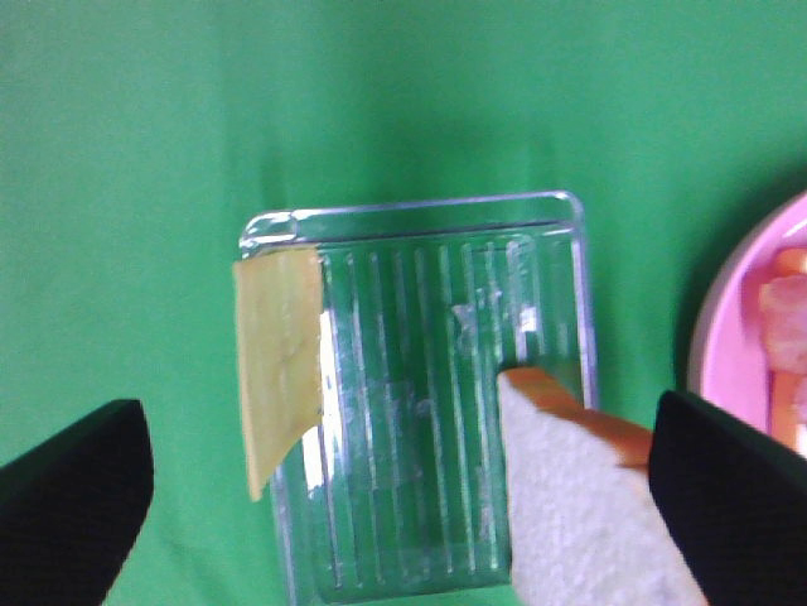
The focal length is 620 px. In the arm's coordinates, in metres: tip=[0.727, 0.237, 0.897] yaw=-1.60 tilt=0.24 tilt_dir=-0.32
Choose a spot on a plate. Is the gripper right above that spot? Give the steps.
Plate: at (726, 373)
Spot straight below the gripper: (368, 295)
Error right in the image ~ 0.160 m
Error up in the image ~ -0.031 m
Image right, in the arm's axes = (cos(yaw), sin(yaw)) = (cos(-1.60), sin(-1.60)) = (-0.029, -1.000)
Image up, in the arm's axes = (-sin(yaw), cos(yaw)) = (1.000, -0.029)
Move = error right * image right + error up * image up = 0.160 * (-0.029, -1.000) + (-0.031) * (1.000, -0.029) = (-0.036, -0.159) m
New position = tip + move = (0.727, 0.237) + (-0.036, -0.159) = (0.691, 0.078) m
Distance to move = sqrt((-0.036)**2 + (-0.159)**2) = 0.163 m
Lined up (within 0.02 m)? 0.163 >= 0.02, so no
